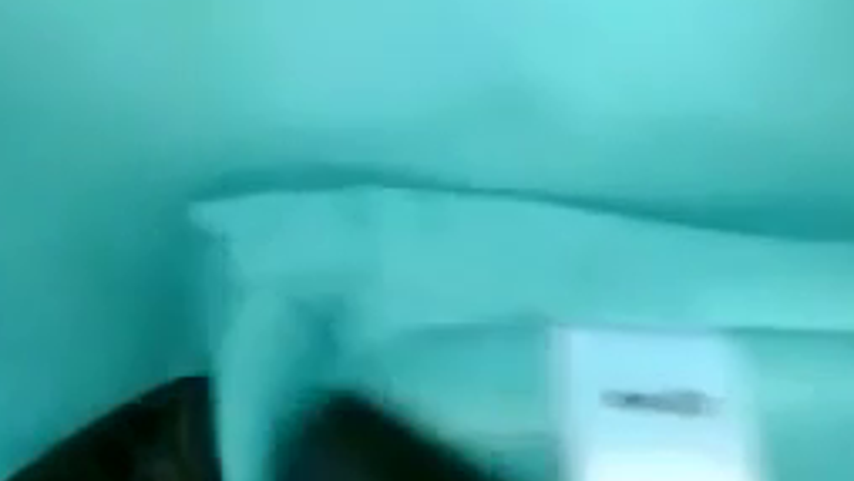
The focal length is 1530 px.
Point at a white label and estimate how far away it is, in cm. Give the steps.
Pixel: (664, 422)
Opposite edges: (559, 418), (754, 418)
Size in pixels = 754 − 559 = 195 px
True size ≈ 1.8 cm
Distance = focal length × true size ÷ size in pixels = 1530 × 1.8 ÷ 195 = 14.1 cm
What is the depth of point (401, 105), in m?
0.137
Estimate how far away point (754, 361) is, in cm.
14.2
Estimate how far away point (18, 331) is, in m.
0.138
